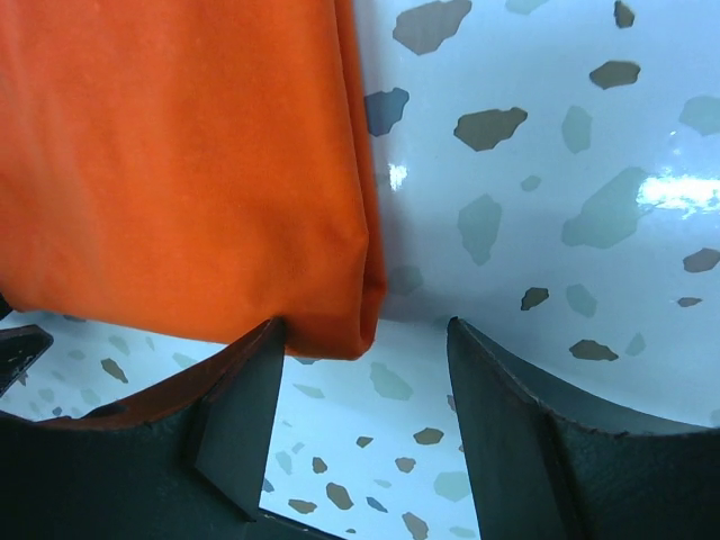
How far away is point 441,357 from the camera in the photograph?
6.34 inches

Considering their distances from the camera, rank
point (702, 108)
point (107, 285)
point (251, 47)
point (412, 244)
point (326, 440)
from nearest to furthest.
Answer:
1. point (702, 108)
2. point (251, 47)
3. point (412, 244)
4. point (107, 285)
5. point (326, 440)

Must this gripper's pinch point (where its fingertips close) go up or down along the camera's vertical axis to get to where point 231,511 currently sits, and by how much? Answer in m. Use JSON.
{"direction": "down", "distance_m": 0.032}

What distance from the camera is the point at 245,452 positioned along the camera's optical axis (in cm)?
10.4

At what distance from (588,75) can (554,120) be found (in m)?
0.013

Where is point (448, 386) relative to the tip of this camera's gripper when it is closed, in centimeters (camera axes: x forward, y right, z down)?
(1.6, 3.1, 2.3)

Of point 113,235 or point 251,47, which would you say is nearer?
point 251,47

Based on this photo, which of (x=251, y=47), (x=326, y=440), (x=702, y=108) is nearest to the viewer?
(x=702, y=108)

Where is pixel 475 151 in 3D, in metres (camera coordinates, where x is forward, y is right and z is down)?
(0.125, 0.030, -0.036)

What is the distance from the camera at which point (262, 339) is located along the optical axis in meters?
0.123

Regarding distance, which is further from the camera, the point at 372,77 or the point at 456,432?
the point at 456,432

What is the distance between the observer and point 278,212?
13.8cm

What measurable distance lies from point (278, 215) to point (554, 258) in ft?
0.276

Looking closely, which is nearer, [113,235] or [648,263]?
[648,263]

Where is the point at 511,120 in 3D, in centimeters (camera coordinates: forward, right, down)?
(11.8, 3.8, -4.2)

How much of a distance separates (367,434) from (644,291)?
0.408 feet

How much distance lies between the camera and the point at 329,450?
0.690 ft

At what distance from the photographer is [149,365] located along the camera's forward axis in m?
0.238

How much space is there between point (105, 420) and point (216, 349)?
148mm

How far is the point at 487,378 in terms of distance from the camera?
3.98 inches

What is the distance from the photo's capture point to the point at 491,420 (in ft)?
0.326

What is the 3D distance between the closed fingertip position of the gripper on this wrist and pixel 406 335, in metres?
0.021

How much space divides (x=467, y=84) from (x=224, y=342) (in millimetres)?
122

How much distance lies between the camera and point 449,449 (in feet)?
0.589

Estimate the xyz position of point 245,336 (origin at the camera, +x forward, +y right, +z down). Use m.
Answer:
(0.126, -0.035, 0.017)

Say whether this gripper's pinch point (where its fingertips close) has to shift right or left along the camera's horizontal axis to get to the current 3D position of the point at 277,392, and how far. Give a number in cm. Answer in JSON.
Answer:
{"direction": "left", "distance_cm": 2.7}

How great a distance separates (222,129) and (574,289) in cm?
11.6
